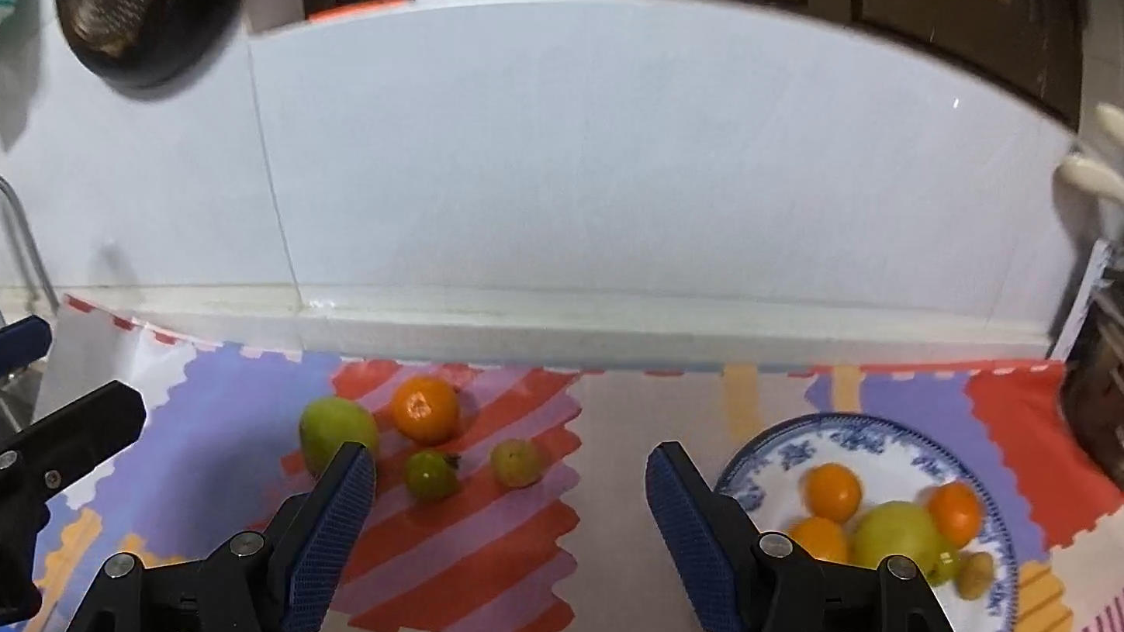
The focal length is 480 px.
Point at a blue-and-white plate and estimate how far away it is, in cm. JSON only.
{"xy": [832, 433], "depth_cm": 24.7}
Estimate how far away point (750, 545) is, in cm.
7.4
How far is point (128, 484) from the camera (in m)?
0.24
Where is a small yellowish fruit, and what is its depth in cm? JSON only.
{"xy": [515, 461], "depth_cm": 24.2}
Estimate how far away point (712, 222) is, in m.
0.27
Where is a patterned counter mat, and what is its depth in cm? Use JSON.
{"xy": [472, 567], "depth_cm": 21.1}
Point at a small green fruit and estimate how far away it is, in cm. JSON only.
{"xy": [431, 474], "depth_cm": 23.8}
